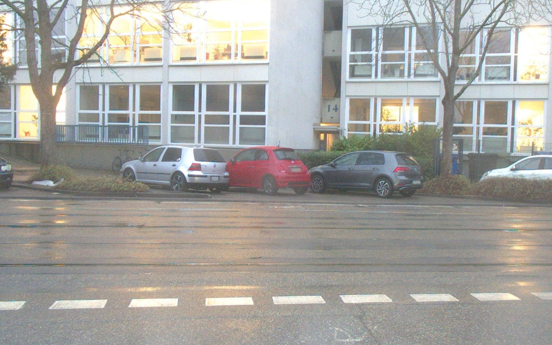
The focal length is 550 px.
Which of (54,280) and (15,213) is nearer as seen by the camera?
(54,280)

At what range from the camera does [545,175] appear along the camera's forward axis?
1869cm

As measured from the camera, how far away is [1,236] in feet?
27.9

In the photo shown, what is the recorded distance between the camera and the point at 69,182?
16.3 metres

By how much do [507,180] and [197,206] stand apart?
10.3 m

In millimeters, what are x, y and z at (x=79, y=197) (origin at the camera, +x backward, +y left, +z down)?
(-15030, 5317, 648)

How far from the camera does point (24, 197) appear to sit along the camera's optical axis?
14839 mm

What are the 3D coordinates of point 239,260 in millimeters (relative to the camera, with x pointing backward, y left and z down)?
(-7139, 471, 1088)

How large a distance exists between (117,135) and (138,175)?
8803mm

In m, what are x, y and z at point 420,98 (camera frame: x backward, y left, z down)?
(-29.61, -7.90, -3.83)

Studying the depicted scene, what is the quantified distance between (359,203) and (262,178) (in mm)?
3358

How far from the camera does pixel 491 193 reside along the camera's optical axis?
17.5 metres

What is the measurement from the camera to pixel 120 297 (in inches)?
222

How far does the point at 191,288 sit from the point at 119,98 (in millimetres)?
27947

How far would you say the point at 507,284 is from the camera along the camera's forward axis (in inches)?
245

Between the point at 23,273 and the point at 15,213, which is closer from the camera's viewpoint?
the point at 23,273

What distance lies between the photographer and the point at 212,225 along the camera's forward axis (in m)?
10.2

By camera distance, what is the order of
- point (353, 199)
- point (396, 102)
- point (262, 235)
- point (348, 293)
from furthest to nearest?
point (396, 102) > point (353, 199) > point (262, 235) > point (348, 293)

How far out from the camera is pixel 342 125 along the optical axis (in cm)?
3093

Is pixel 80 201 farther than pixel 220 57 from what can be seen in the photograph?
No

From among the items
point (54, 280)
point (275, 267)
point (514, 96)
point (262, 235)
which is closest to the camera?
point (54, 280)

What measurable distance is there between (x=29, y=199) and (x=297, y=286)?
10946mm

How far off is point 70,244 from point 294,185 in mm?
9895
